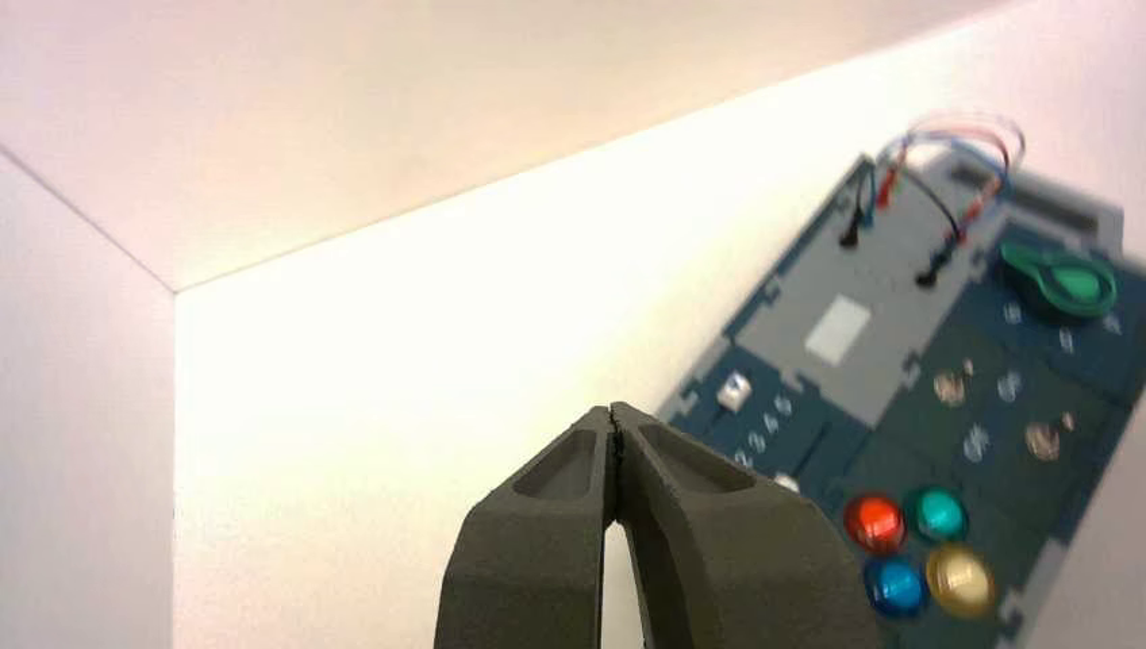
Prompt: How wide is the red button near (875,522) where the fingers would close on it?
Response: approx. 30 millimetres

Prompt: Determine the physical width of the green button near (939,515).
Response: approx. 24 millimetres

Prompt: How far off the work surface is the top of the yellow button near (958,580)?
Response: approx. 95 millimetres

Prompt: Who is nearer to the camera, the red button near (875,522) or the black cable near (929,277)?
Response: the red button

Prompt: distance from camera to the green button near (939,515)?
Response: approx. 312 millimetres

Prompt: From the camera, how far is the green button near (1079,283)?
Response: approx. 356 millimetres

